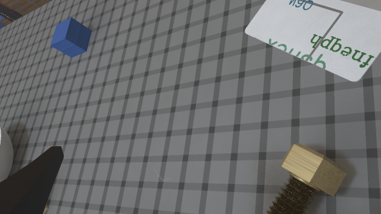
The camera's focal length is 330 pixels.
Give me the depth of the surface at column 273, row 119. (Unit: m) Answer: 0.190 meters.
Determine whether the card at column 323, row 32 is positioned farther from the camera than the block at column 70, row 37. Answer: Nope.
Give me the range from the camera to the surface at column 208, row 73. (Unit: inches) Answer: 9.2 inches.
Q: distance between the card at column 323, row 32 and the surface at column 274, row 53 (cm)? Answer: 3.1 centimeters.
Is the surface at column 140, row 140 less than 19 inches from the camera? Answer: Yep.
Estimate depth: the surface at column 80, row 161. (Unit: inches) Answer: 11.3 inches.
